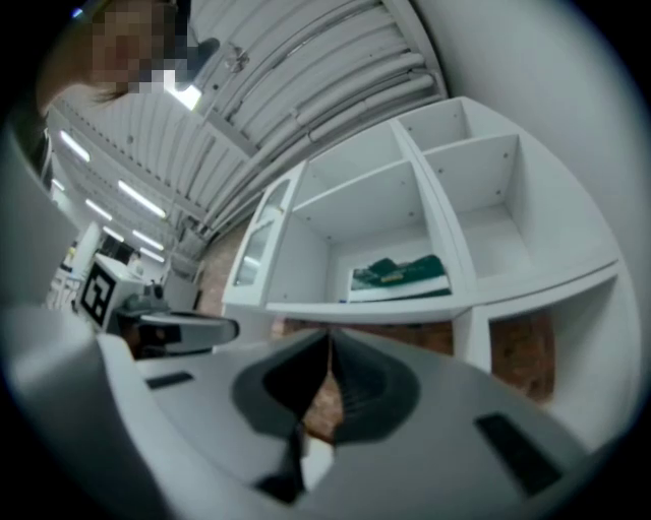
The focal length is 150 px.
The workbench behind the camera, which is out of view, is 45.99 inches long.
1. Please report the distance between the lens and the surface at [302, 206].
About 0.476 m
2. Taking 0.39 m as the threshold, is the point at pixel [399, 276] beyond it from the camera? Yes or no?
No
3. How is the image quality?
Slightly soft, with fisheye distortion and dark corners
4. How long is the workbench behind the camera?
The workbench behind the camera is 45.99 inches long.
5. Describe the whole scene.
A wide-angle view looks past a grey gripper toward a white cabinet with open compartments, one of which holds a green and white item. To the left, the room stretches back under a white ribbed ceiling with bright lights, and a black and white square marker is visible on another device. Part of a person, with a pixelated patch over them, appears at the upper left.
6. Along the camera's optical axis, how much farther is the surface at [282, 252] than the surface at [423, 303]?
About 0.264 m
7. How far is the surface at [203, 251] from where the picture was taken?
About 3.403 m
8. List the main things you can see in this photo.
A gripper with dark fingertips, a white cabinet with open compartments, a green and white item, another device at the left, ceiling lights and a brown floor.
